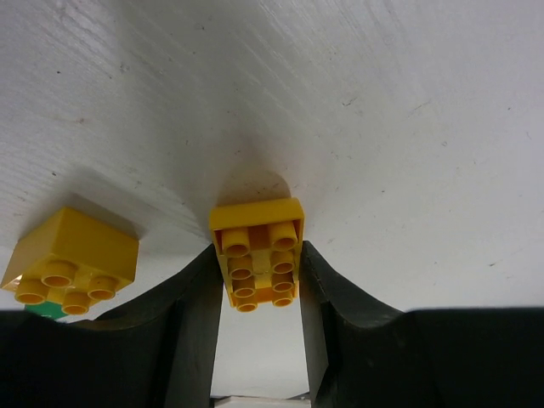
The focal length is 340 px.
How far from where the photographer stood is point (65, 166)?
0.103m

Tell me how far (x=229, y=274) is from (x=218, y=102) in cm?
6.3

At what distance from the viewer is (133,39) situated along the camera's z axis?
7.8cm

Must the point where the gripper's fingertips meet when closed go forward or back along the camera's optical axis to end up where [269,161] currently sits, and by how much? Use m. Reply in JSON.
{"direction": "back", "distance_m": 0.034}

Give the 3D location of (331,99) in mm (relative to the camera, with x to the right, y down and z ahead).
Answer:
(17, -32, 100)

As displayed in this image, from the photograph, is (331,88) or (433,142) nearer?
(331,88)

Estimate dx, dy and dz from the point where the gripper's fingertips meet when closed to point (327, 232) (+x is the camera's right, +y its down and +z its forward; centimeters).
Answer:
(3.0, -0.7, 0.5)

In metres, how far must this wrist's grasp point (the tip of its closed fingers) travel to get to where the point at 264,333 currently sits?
0.120

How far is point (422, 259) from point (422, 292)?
0.052 meters

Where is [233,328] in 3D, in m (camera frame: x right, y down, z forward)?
(-0.027, 0.082, 0.226)

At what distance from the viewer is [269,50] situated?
8.6cm

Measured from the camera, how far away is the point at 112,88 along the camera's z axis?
86 mm

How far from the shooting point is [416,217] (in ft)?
0.513

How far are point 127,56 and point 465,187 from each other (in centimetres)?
13.8

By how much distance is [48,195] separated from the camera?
111 mm

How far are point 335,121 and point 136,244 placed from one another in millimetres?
90

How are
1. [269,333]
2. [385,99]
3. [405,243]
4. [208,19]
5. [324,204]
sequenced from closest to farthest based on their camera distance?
[208,19], [385,99], [324,204], [405,243], [269,333]

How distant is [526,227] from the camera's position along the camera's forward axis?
18.3 centimetres

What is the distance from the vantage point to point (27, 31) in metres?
0.074

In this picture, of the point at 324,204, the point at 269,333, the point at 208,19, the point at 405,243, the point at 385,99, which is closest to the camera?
the point at 208,19

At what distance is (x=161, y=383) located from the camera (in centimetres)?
6.5

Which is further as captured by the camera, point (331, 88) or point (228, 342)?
point (228, 342)

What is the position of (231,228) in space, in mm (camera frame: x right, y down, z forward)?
(-14, 7, 115)

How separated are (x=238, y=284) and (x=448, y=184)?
0.097m

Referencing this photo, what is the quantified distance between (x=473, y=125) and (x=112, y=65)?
0.116 m

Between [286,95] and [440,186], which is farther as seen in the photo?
[440,186]

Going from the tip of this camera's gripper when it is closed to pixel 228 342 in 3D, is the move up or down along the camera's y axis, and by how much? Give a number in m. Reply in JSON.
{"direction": "down", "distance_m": 0.081}
